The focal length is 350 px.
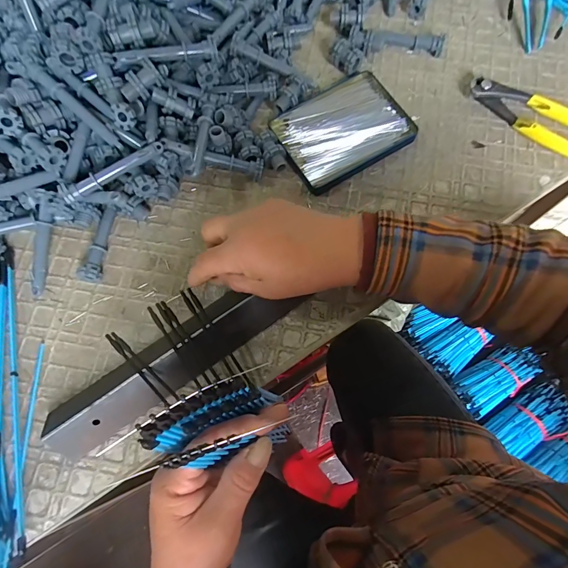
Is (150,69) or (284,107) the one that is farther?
(284,107)

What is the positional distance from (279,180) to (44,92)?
217 mm

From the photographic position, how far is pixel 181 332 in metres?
0.30

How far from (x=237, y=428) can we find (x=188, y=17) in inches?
16.25

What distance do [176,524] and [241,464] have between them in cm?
4.9

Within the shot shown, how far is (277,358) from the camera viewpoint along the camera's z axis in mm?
314

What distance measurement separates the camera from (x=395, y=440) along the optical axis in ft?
1.46

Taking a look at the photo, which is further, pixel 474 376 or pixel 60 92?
pixel 474 376

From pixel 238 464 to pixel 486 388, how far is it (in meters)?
0.91

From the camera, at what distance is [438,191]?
1.190ft

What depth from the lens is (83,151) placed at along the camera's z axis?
0.35 metres

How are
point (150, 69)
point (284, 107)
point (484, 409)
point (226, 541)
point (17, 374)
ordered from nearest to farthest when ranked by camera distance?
point (226, 541) → point (17, 374) → point (150, 69) → point (284, 107) → point (484, 409)

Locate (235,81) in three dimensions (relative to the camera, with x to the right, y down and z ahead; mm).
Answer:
(-48, -203, 388)

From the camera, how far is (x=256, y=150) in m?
0.36

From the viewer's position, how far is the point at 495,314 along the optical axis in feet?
0.81

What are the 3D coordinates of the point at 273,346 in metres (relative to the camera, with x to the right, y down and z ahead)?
(-0.009, 0.059, 0.317)

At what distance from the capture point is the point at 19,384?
0.31 metres

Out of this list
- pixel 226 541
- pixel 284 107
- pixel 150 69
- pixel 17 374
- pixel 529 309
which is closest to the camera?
pixel 226 541

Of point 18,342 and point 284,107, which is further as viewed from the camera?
point 284,107

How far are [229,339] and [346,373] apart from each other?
331 mm

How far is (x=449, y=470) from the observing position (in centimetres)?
38.7

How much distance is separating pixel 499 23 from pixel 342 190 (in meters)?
0.28

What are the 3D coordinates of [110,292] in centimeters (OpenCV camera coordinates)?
(-16.3, 1.1, 34.1)
